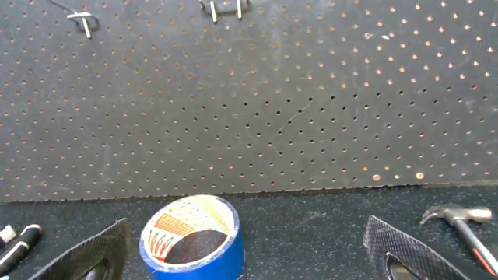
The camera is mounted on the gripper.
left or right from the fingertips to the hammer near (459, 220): Right.
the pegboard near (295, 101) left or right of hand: Right.
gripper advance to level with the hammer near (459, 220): 119 millimetres.
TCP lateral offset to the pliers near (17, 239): 278 millimetres left.
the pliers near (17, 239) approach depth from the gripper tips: 133 millimetres.
